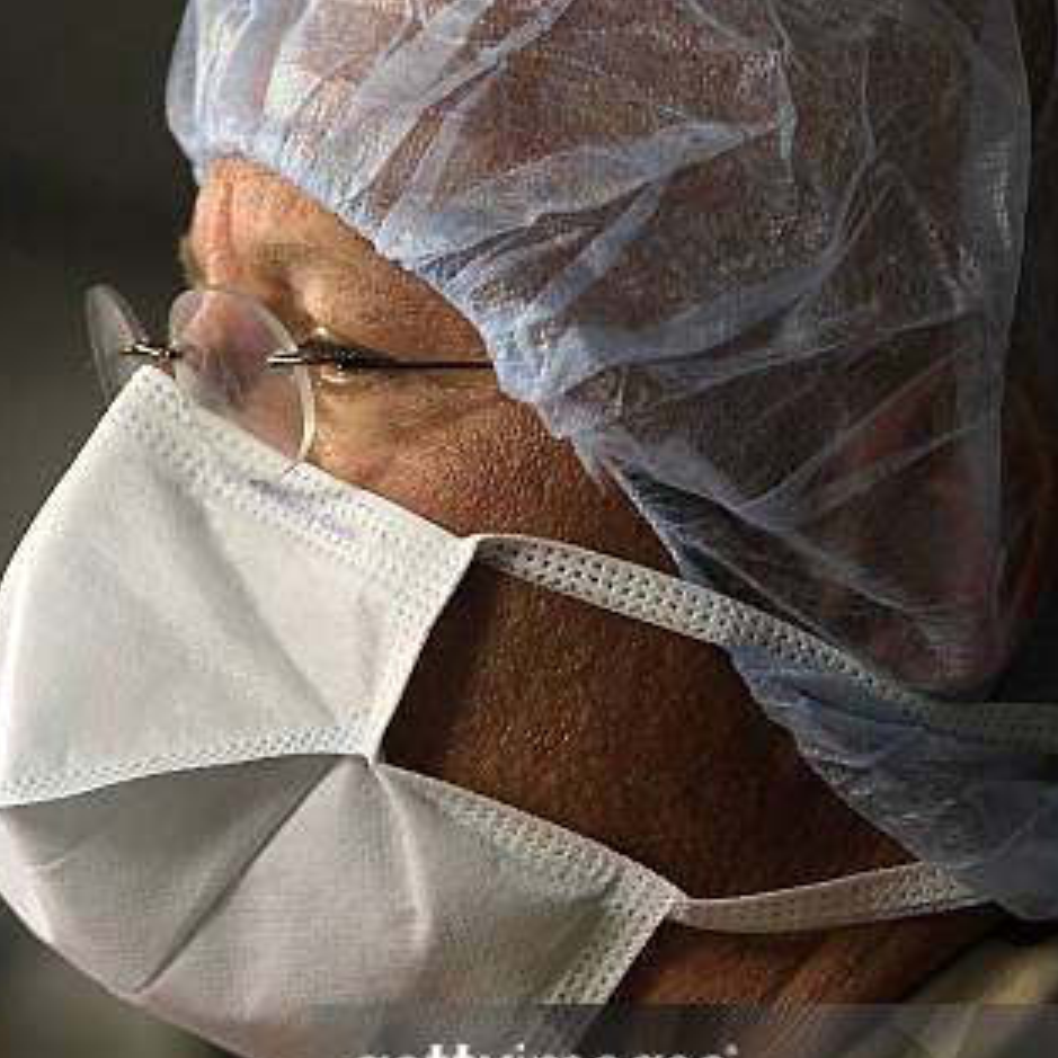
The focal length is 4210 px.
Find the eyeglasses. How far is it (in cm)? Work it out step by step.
Position in the image: (238, 363)
Edges: (89, 332), (488, 370)
Size in the image = √((488 - 89)² + (370 - 332)²) = 401 px
Actual size ≈ 7.3 cm
Distance from the camera = focal length · actual size / size in the image = 4210 · 7.3 / 401 = 76.6 cm
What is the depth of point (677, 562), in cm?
74.1
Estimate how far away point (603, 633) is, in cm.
74.9
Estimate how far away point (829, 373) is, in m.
0.725
